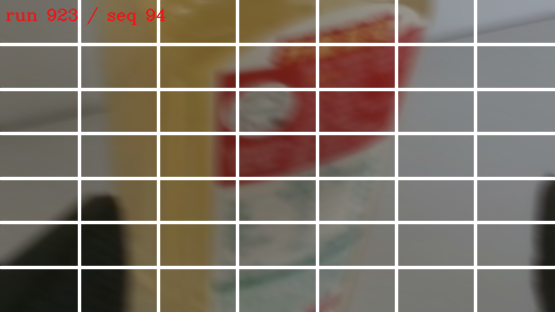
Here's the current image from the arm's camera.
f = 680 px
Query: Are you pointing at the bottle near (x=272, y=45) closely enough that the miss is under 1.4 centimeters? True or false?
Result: False.
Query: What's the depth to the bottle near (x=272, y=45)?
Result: 11 centimeters.
